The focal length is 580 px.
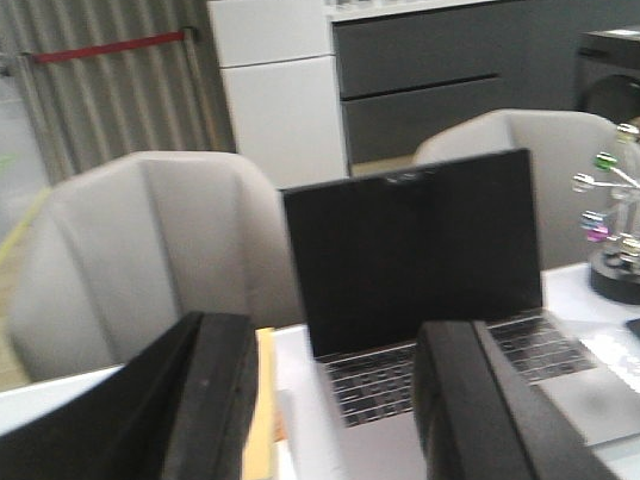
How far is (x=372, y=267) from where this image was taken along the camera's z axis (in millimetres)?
670

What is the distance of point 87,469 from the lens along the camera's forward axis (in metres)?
0.068

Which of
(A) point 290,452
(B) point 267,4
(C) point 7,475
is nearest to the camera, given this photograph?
(C) point 7,475

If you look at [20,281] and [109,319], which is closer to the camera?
[20,281]

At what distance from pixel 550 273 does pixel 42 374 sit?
742mm

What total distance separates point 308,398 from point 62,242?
0.513 metres

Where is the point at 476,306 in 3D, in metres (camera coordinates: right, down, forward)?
(0.190, 0.081, 0.709)

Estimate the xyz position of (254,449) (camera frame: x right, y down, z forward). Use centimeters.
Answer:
(-5.4, 17.5, 49.9)

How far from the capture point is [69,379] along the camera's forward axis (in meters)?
0.726

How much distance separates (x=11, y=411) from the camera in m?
0.686

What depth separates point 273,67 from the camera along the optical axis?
3.092m

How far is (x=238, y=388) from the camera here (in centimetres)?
9.8

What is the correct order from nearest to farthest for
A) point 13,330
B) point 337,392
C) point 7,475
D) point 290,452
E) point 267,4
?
point 7,475
point 290,452
point 337,392
point 13,330
point 267,4

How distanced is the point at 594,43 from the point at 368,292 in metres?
1.966

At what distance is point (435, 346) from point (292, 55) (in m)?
3.154

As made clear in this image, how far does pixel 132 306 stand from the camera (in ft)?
3.266

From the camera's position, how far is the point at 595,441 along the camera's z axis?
1.753 feet

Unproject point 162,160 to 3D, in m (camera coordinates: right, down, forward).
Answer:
(-0.269, -0.137, 1.010)

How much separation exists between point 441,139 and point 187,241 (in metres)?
0.469

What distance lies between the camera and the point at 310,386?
0.664 metres

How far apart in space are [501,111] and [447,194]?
1.500 ft

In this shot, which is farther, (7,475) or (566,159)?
(566,159)
